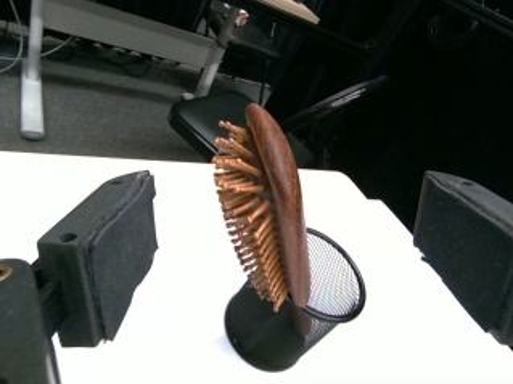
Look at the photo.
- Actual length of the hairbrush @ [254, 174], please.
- 10.7cm
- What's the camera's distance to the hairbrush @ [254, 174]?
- 16.8cm
